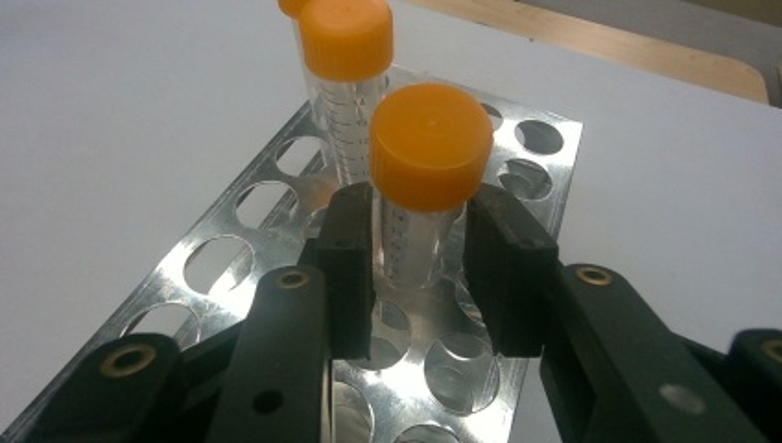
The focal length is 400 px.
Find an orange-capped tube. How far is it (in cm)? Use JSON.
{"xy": [345, 26], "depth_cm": 8.3}
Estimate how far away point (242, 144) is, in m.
0.235
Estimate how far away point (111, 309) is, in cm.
17.4
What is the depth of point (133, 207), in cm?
20.5
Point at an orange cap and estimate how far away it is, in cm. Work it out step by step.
Pixel: (430, 130)
Edges: (431, 83), (431, 211)
Size in the image = 211 - 83 = 128 px
True size ~ 2.0 cm
Distance = focal length * true size / size in the image = 400 * 2.0 / 128 = 6.2 cm
